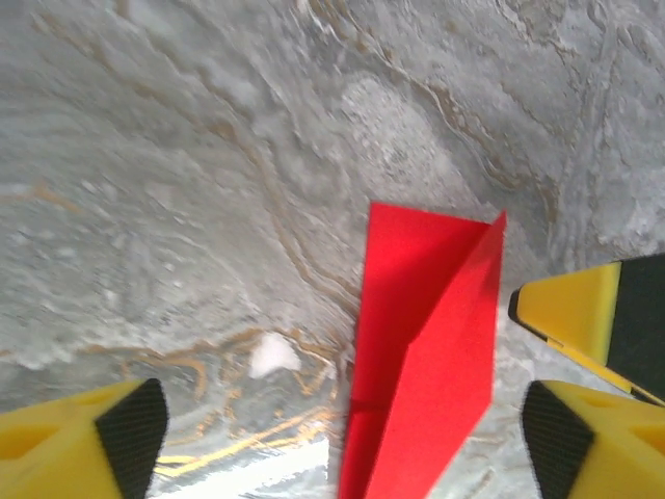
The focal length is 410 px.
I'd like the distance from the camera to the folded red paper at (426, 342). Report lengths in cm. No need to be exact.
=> Maybe 18 centimeters.
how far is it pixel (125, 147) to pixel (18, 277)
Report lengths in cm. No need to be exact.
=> My estimate is 5 centimeters.
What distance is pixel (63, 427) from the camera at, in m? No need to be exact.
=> It's 0.07 meters away.
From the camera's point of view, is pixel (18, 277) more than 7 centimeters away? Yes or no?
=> yes
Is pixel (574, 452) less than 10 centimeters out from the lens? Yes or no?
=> yes
